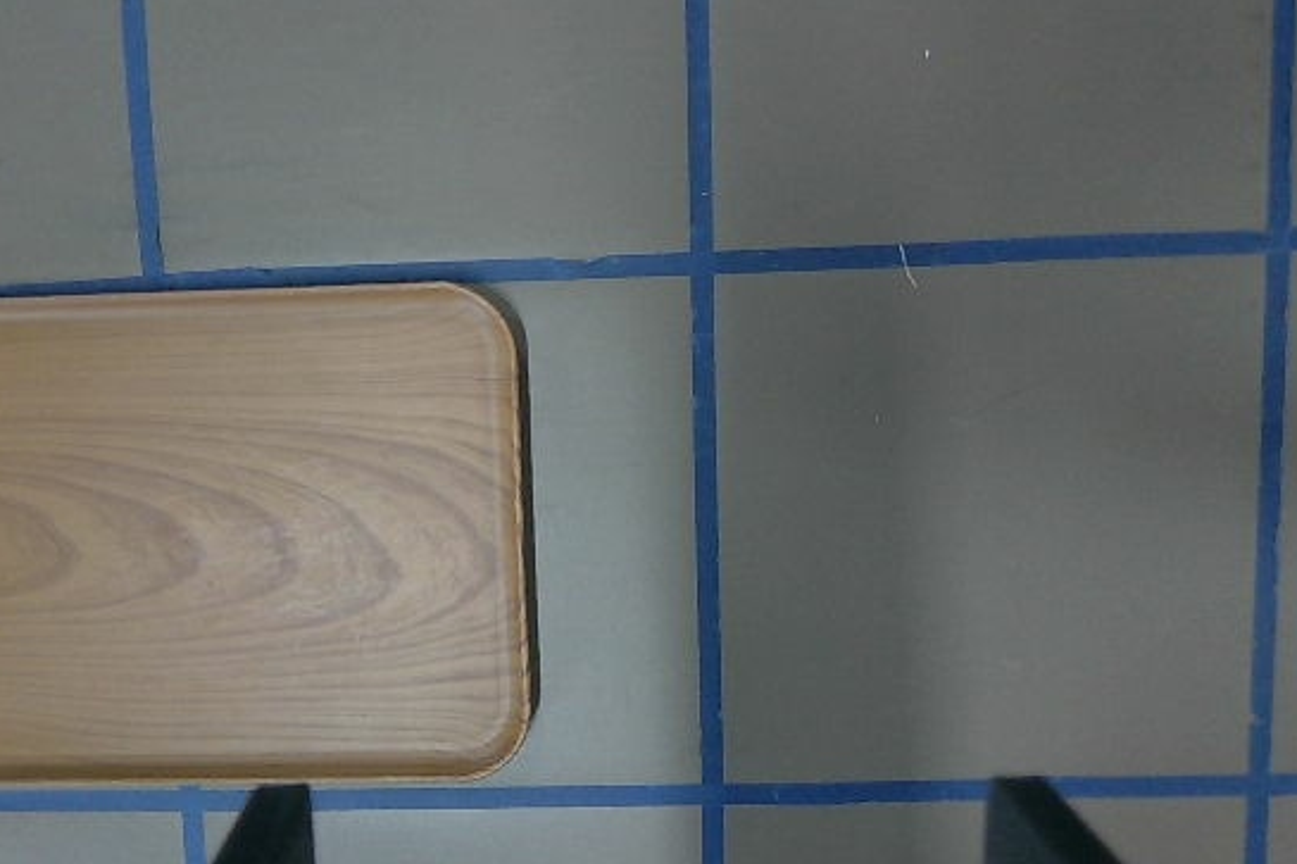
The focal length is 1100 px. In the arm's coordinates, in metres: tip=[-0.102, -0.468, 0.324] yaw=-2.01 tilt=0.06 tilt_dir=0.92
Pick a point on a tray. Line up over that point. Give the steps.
Tray: at (177, 539)
Where the gripper would land: (628, 472)
Gap right in the picture ≈ -0.205 m
Gap up in the picture ≈ -0.031 m
Picture right, in the arm's axes = (cos(yaw), sin(yaw)) = (cos(-2.01), sin(-2.01)) = (-0.425, -0.905)
Picture up, in the arm's axes = (-sin(yaw), cos(yaw)) = (0.905, -0.425)
Move = gap right · picture right + gap up · picture up = -0.205 · (-0.425, -0.905) + (-0.031) · (0.905, -0.425) = (0.059, 0.199) m
Target = tip + move = (-0.102, -0.468) + (0.059, 0.199) = (-0.043, -0.269) m
Length of the move = √(0.059² + 0.199²) = 0.208 m
Lined up before moving (within 0.02 m)? 0.208 ≥ 0.02, so no
